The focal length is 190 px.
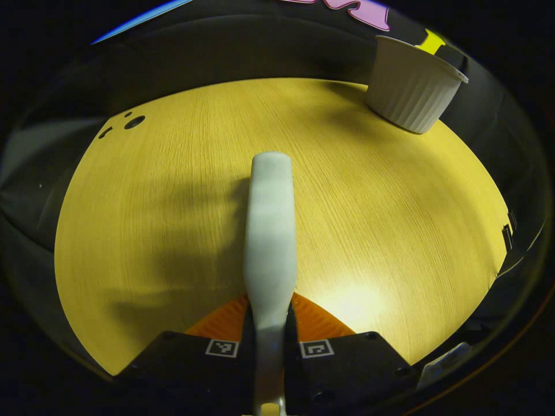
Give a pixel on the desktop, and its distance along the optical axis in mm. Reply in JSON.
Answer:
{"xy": [360, 219], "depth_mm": 177}

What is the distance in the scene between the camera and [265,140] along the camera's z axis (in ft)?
0.75

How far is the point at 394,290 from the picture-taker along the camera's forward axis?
13.9cm

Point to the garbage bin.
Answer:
(412, 84)

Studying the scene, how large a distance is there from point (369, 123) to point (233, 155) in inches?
10.07

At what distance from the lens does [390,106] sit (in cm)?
26.4

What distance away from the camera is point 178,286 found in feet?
0.44

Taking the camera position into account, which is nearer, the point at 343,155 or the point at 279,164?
the point at 279,164

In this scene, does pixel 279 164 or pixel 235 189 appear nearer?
pixel 279 164

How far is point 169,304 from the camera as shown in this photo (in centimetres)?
12.2

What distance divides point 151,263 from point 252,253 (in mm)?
111

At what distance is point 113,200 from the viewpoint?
6.64 inches

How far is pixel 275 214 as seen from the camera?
12.5 centimetres

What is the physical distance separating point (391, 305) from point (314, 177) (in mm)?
176

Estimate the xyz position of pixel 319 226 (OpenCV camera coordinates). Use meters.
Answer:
(0.040, 0.020, 0.171)

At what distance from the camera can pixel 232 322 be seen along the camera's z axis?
3.55 inches

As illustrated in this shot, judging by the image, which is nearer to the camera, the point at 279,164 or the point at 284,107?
the point at 279,164

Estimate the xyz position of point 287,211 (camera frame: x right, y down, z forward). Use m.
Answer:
(0.007, 0.003, 0.128)

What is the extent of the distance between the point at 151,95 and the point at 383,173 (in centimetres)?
51.3
